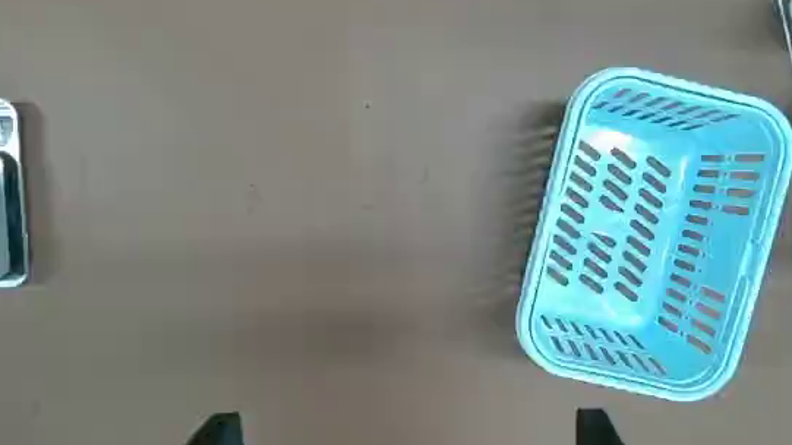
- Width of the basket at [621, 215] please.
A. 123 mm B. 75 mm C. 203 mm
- C
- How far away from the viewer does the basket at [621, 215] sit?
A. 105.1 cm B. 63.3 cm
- B
